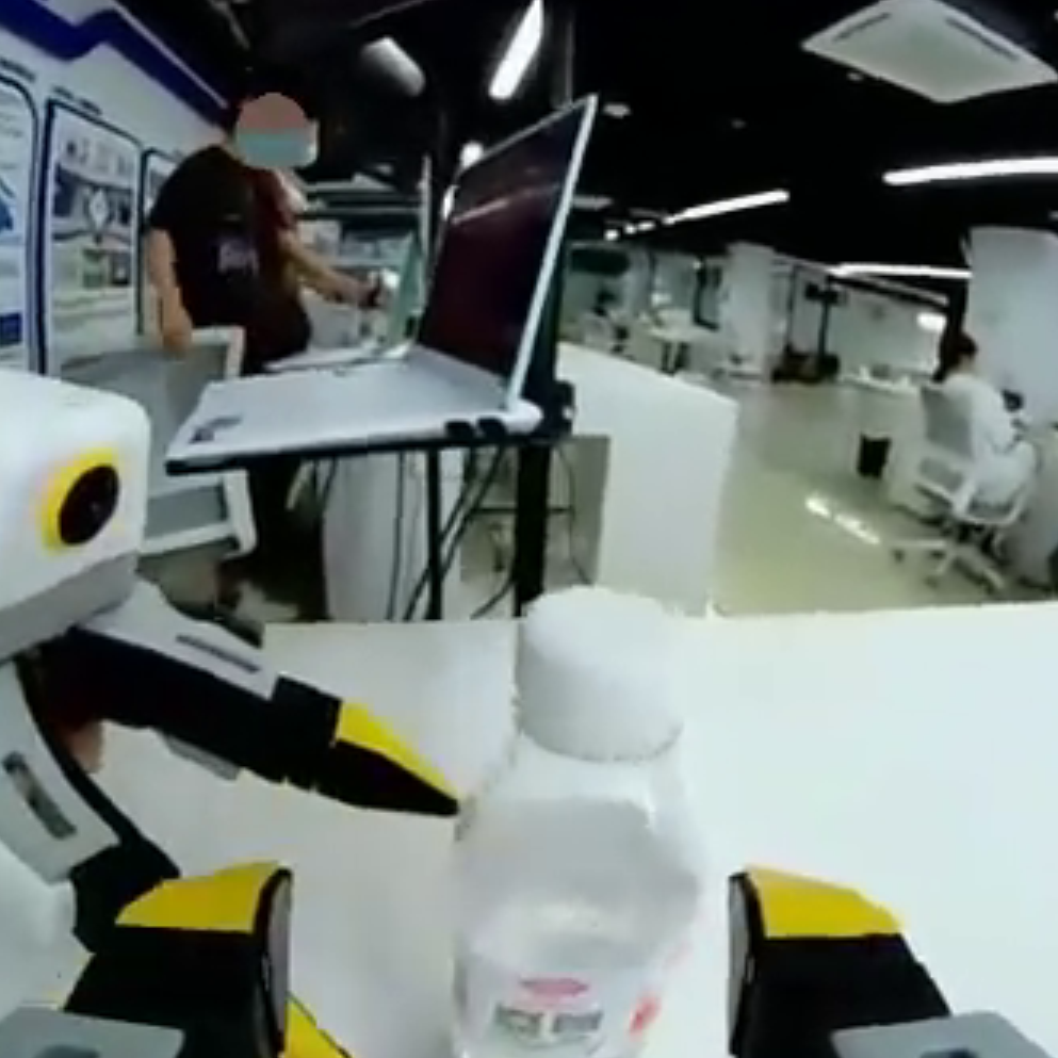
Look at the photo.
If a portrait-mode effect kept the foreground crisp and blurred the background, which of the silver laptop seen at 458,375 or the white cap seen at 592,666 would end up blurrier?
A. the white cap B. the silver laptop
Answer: B. the silver laptop
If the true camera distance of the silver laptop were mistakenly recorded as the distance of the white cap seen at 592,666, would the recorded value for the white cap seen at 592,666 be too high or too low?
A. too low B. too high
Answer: B. too high
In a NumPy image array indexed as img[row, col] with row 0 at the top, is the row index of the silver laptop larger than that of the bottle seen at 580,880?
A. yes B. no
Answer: B. no
